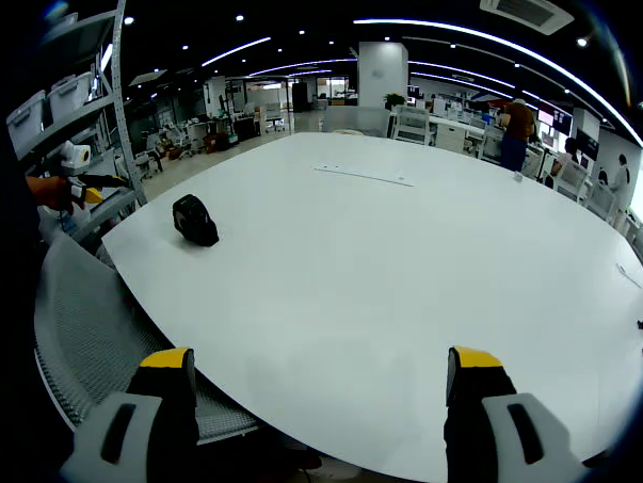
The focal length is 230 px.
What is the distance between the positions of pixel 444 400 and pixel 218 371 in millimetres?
243

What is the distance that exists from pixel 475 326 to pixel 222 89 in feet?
23.288

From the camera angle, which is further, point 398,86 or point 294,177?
point 398,86

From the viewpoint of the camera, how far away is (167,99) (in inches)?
174.41

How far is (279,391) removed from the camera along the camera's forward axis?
18.6 centimetres

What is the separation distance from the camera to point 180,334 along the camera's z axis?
0.769ft

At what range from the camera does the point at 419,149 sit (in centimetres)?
90.2

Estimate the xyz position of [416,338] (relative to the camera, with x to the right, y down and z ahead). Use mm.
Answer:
(110, 112, 228)

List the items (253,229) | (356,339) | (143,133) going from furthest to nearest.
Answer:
(143,133) → (253,229) → (356,339)

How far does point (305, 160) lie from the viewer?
0.757 m

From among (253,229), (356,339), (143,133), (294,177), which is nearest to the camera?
(356,339)

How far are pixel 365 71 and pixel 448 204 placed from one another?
6142 mm

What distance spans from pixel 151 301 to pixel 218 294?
125 mm

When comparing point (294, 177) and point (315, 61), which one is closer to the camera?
point (294, 177)

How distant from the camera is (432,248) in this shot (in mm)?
352

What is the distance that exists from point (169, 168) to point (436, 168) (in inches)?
205.19

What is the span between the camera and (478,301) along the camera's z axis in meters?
0.257

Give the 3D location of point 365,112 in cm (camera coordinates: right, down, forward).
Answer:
(27.1, -80.7, 122.5)

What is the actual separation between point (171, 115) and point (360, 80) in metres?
5.462

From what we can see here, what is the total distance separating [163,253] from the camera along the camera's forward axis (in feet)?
1.211

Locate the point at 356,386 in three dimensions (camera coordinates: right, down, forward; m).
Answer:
(0.035, 0.144, 0.189)

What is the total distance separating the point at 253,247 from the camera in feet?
1.225
